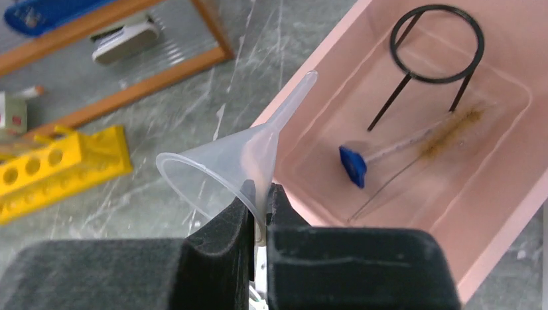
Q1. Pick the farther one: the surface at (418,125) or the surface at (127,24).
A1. the surface at (127,24)

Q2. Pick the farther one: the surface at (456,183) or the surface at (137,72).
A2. the surface at (137,72)

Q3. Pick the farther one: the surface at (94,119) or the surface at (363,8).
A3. the surface at (94,119)

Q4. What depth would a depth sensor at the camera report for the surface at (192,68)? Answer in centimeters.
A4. 42.4 cm

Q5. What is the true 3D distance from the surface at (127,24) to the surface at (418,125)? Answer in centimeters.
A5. 44.3 cm

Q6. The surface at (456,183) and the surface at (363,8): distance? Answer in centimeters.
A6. 22.2 cm

